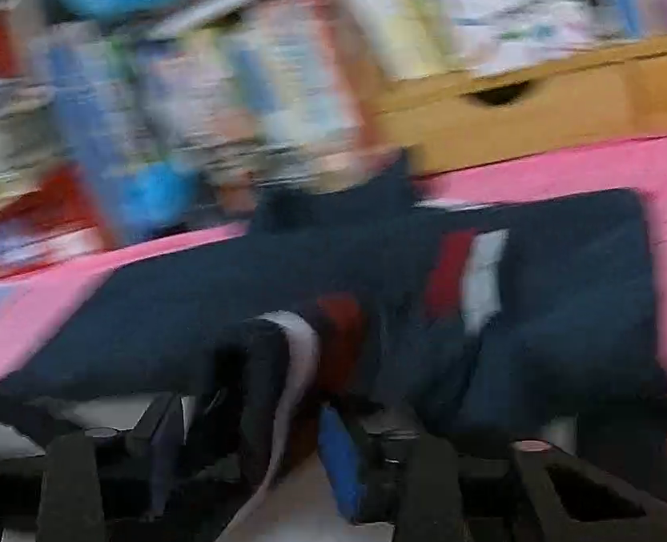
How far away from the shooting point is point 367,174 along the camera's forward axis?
584 millimetres

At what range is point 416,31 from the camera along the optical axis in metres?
0.563

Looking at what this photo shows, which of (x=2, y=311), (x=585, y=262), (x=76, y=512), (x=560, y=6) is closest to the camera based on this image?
(x=76, y=512)

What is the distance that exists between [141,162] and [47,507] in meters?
0.639

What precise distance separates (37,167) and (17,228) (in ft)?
0.569

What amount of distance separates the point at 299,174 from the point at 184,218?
0.139 metres

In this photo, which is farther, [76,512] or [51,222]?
[51,222]

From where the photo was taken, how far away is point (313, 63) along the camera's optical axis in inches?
22.87

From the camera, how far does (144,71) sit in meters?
0.624

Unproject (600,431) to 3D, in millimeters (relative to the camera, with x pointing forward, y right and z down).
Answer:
(223, 110, 64)

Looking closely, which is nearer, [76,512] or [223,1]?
[76,512]

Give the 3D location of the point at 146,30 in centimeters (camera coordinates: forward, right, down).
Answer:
(59.7, -19.8, -26.4)

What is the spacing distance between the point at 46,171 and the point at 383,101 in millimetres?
387

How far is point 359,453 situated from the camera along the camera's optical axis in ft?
0.330

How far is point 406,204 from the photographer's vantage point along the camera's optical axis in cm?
45.2

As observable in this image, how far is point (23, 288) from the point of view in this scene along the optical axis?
719mm

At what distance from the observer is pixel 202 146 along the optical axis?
2.141 ft

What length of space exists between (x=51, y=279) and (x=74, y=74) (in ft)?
0.861

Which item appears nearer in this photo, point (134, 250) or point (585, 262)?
point (585, 262)

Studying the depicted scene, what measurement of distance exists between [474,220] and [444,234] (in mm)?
30

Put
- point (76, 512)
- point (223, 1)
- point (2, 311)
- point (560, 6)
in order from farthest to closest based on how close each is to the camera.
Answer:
1. point (2, 311)
2. point (223, 1)
3. point (560, 6)
4. point (76, 512)

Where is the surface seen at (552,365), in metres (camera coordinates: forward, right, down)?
(0.257, 0.099, 0.042)

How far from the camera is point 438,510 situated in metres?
0.074
